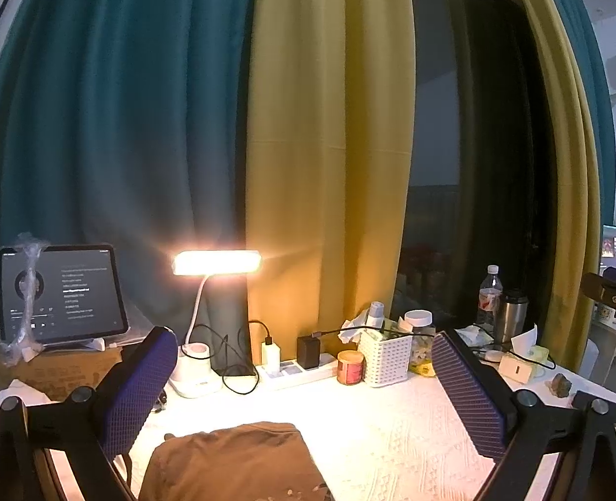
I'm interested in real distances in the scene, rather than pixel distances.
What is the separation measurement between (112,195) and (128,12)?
0.38 meters

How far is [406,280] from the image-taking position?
1.05 meters

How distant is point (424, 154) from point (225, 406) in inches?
40.58

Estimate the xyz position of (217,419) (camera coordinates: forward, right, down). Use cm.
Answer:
(46.0, -15.9, 30.0)

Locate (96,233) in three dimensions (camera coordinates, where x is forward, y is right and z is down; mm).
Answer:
(471, -399, -30)

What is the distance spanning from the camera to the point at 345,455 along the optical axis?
392 millimetres

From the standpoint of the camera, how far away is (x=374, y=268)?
635mm

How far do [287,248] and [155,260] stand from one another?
257 mm

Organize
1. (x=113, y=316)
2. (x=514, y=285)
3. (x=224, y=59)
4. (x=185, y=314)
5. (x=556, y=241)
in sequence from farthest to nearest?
1. (x=514, y=285)
2. (x=556, y=241)
3. (x=185, y=314)
4. (x=224, y=59)
5. (x=113, y=316)

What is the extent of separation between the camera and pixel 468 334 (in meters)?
0.65

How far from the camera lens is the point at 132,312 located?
1.532ft

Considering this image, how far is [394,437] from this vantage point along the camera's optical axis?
0.43 m

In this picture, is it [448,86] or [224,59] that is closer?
[224,59]

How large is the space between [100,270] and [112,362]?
165mm

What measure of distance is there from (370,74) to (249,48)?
0.26 m

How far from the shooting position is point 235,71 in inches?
20.14

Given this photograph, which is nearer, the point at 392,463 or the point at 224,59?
the point at 392,463

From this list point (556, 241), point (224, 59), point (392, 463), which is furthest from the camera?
point (556, 241)

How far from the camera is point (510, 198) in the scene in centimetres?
99.5

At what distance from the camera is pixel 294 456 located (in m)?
0.37

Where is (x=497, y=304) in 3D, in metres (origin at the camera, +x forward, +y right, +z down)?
(0.701, 0.515, 0.150)

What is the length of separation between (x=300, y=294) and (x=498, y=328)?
0.55 metres
